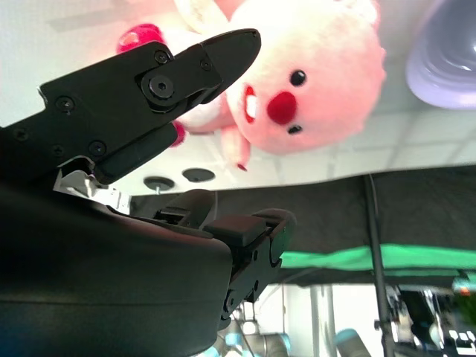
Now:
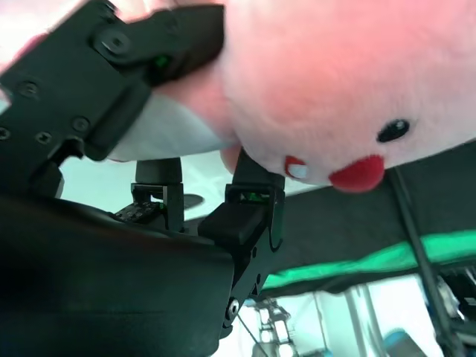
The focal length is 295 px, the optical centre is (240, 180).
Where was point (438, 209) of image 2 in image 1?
[399, 224]
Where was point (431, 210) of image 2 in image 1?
[393, 224]
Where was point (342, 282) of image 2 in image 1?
[310, 274]
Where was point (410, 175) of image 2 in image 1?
[383, 192]
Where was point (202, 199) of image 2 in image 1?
[213, 176]
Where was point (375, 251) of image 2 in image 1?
[341, 249]
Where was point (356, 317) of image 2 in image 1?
[316, 312]
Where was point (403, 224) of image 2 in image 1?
[368, 231]
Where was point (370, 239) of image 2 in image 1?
[339, 239]
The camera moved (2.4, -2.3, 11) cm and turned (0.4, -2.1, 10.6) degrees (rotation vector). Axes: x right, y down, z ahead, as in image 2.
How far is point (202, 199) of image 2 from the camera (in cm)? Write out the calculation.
Match in image 1: (213, 176)
Lens distortion: small
With the camera's turn undone = (213, 176) rotated by (-0.4, 2.1, -10.6) degrees = (224, 182)
Parallax in x = 224 - 202 = 22 px
Pixels from centre = 224 - 240 = -16 px
Depth = (focal length * move right - pixels from centre * move ahead) / parallax = (295 * 2.4 - (-16) * 11) / 22 = (708 - (-176)) / 22 = 884 / 22 = 40.2 cm
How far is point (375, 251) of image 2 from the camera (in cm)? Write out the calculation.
Match in image 1: (341, 249)
Lens distortion: small
With the camera's turn undone = (341, 249) rotated by (-0.4, 2.1, -10.6) degrees = (365, 231)
Parallax in y = 231 - 251 = -20 px
Pixels from centre = 231 - 180 = 51 px
Depth = (focal length * move down - pixels from centre * move ahead) / parallax = (295 * (-2.3) - 51 * 11) / (-20) = (-678.5 - 561) / (-20) = -1239.5 / (-20) = 62.0 cm
